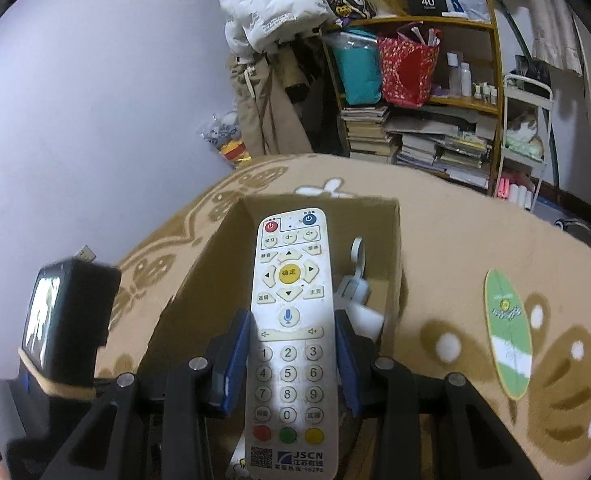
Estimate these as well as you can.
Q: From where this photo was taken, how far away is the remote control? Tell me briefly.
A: 10.4 cm from the camera.
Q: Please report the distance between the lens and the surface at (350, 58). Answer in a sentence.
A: The surface at (350, 58) sits about 70.9 cm away.
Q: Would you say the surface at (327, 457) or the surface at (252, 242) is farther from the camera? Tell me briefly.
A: Probably the surface at (252, 242).
